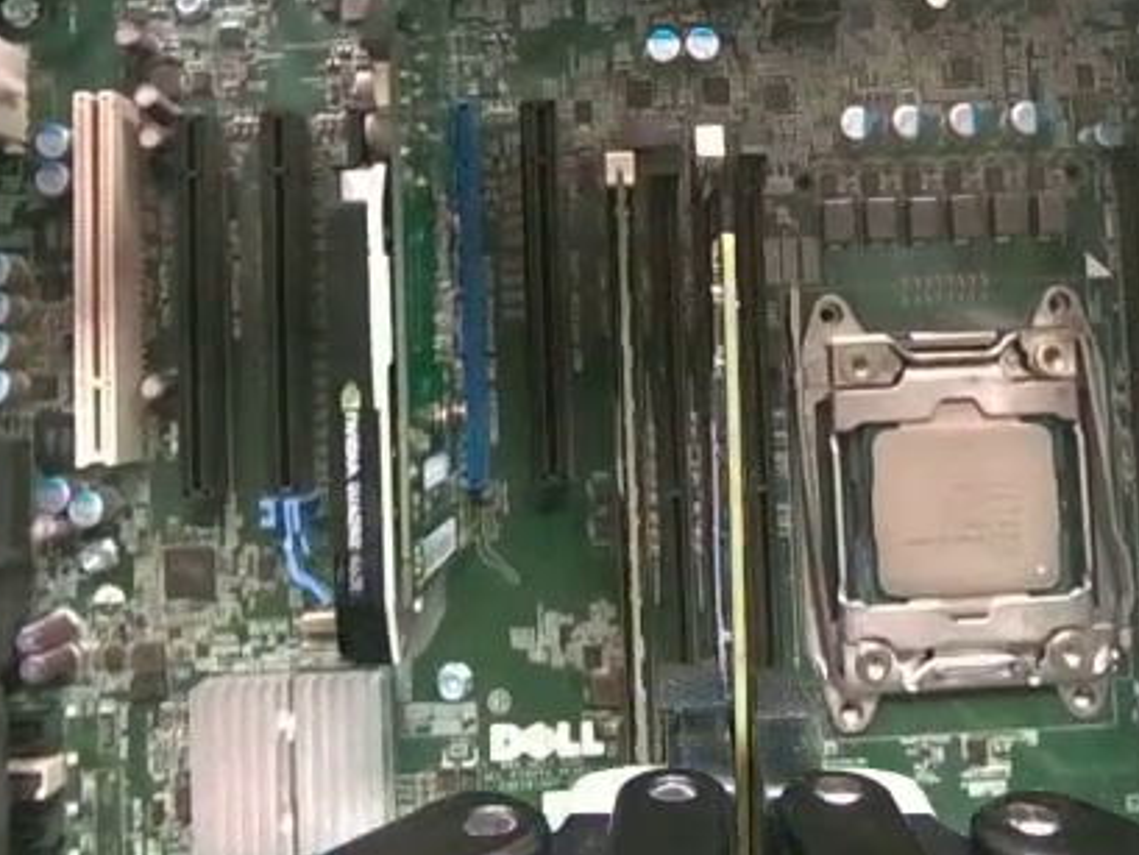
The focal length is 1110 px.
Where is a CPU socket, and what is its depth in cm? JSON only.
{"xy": [962, 544], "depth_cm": 26.0}
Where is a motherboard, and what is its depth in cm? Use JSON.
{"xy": [689, 335], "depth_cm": 26.7}
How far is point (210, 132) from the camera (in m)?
0.263
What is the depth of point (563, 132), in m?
0.271
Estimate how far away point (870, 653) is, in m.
0.259
